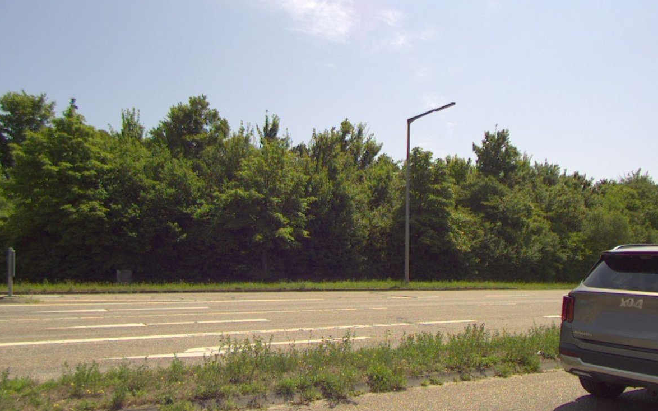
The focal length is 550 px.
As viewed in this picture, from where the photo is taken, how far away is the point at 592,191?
55927 mm

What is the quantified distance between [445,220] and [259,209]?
1179 cm

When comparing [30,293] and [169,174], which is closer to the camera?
[30,293]

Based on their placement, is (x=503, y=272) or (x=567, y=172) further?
(x=567, y=172)

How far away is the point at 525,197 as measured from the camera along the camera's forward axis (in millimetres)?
44213

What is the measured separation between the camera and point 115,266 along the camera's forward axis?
28.4 metres

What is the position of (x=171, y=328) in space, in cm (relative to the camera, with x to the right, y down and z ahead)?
(-311, 233, 1054)

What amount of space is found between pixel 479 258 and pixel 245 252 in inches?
670

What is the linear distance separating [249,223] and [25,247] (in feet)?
39.8

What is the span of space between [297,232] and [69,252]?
12538mm

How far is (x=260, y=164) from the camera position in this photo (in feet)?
96.8

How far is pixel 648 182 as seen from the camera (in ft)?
202

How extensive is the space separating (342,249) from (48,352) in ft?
84.6

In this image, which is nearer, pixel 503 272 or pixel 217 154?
pixel 217 154

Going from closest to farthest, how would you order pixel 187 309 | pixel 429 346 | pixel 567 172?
1. pixel 429 346
2. pixel 187 309
3. pixel 567 172

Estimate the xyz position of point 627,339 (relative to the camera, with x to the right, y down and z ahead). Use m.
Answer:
(2.41, 1.05, 4.60)

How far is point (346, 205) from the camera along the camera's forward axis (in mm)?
33711

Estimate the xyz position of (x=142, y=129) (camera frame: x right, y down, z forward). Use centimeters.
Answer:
(-1217, -475, 3572)

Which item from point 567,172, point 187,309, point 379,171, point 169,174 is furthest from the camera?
point 567,172

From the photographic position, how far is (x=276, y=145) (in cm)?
3082

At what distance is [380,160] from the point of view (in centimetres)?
4167

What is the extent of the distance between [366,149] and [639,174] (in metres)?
36.3

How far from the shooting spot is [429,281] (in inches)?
1175
